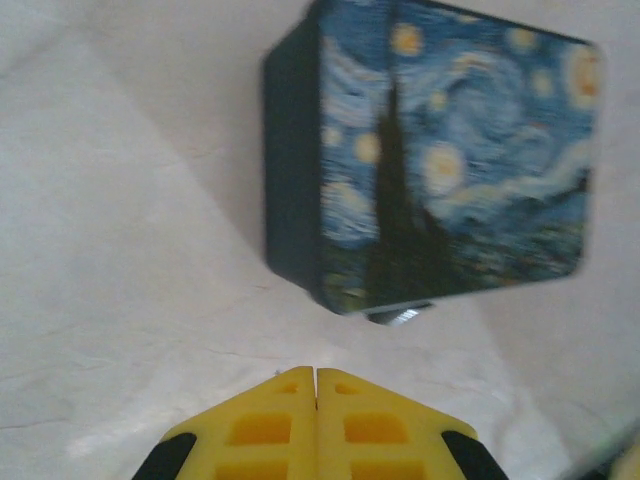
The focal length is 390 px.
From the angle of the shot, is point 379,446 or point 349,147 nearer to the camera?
point 379,446

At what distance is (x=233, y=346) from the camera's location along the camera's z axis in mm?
218

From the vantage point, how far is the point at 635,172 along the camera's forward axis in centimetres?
37.4

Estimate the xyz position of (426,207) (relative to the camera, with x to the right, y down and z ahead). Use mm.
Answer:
(49, -15, 170)

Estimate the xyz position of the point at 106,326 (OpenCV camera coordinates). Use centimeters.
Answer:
(-10.1, 4.1, 18.9)

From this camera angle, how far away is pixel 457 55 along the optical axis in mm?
168

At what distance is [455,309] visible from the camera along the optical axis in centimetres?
28.8

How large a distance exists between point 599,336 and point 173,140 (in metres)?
0.416

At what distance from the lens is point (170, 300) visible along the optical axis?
20.0 cm

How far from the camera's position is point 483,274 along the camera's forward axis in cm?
19.0

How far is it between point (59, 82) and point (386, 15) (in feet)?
0.467

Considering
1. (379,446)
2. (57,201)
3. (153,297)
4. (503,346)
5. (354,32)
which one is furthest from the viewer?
(503,346)

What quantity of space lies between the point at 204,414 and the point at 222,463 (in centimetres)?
1.3

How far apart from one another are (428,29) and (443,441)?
157 millimetres

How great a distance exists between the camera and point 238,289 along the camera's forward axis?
21.5 cm

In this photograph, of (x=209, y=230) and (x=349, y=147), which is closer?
(x=349, y=147)

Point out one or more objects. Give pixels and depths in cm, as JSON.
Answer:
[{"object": "blue tin", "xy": [440, 160], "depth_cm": 17.1}]

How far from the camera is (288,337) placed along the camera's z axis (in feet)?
0.760
